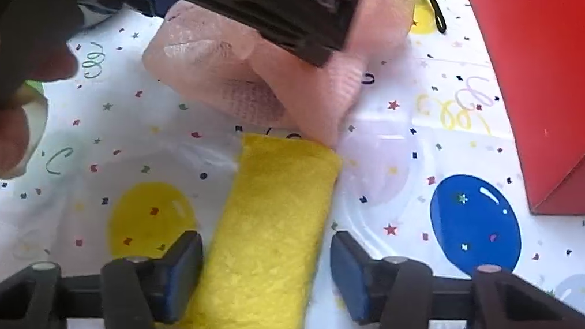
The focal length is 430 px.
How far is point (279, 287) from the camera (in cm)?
14.3
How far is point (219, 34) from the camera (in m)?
0.163
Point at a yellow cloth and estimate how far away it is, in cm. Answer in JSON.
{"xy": [247, 306], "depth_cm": 13.9}
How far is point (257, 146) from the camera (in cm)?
17.7
